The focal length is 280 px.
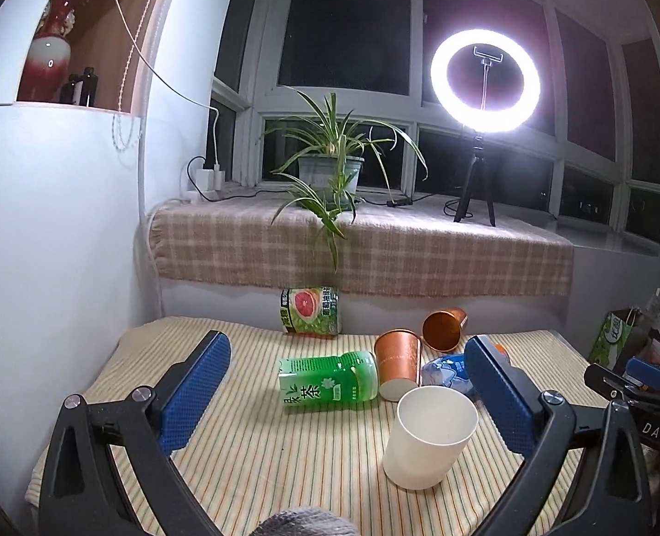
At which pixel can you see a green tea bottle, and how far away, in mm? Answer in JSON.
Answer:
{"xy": [327, 381], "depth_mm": 301}

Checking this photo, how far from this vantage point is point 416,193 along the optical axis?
1151 millimetres

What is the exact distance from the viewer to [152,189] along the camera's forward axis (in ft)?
1.555

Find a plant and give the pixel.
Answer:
[331, 167]

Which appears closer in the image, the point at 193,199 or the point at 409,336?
the point at 409,336

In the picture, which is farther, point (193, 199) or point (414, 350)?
point (193, 199)

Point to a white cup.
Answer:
(427,435)

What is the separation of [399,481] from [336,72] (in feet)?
4.226

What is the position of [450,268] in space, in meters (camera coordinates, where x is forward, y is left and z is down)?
(0.480, -0.216, 0.002)

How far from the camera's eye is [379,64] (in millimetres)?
967

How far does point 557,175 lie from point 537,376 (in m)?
1.317

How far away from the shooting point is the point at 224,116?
0.900m

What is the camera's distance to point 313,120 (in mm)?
1050

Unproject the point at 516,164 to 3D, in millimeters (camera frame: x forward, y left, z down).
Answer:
(1106, -912, -500)

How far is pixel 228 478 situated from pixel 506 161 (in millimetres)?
1484

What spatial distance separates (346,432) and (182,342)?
29.2cm

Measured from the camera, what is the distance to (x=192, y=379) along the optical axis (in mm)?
80

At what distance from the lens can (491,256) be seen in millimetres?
472

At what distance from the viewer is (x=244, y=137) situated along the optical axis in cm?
103.2

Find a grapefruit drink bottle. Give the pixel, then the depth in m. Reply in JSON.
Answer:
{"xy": [309, 310], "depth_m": 0.440}

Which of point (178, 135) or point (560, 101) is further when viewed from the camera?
point (560, 101)
